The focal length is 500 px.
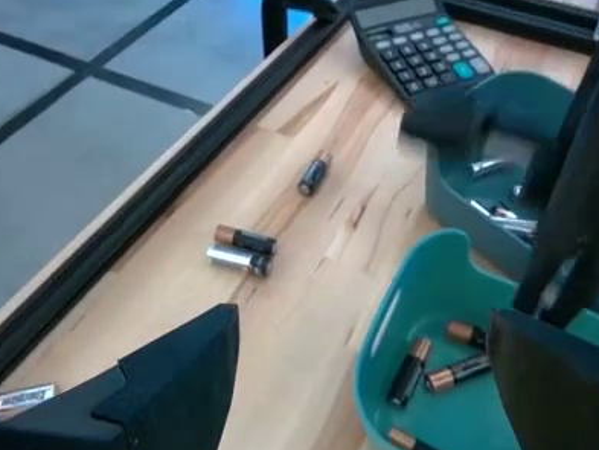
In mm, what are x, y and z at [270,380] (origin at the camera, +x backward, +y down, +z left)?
(-325, 103, 19)

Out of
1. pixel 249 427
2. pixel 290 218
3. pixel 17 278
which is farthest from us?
pixel 17 278

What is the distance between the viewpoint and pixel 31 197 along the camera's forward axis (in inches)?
63.58

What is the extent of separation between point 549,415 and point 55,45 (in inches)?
100.15

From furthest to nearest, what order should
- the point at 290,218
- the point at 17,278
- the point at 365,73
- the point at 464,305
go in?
the point at 17,278 > the point at 365,73 > the point at 290,218 > the point at 464,305

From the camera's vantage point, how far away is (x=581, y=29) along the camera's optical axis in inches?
22.64

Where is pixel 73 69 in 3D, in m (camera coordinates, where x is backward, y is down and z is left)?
(-2.096, -0.639, 0.926)

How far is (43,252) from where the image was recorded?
147.1 cm

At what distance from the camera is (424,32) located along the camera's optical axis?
551mm

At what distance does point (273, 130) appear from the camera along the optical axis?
487 mm

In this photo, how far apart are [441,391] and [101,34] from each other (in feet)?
7.855

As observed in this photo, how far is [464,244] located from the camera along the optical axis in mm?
309

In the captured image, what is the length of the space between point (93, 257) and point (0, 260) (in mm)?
1289

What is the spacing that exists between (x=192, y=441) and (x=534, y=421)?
0.059 metres

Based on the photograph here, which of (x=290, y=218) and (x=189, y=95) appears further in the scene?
(x=189, y=95)

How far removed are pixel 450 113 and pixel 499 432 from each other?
8.14 inches

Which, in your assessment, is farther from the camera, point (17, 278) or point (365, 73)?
point (17, 278)

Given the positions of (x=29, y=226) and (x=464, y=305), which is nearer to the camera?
(x=464, y=305)

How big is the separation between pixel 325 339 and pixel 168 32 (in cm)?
224.9

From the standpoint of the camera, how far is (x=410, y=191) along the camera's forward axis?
434 mm

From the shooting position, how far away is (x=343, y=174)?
1.468ft

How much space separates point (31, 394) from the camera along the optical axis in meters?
0.311

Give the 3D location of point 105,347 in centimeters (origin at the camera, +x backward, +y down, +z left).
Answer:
(-34.3, 8.4, 13.3)
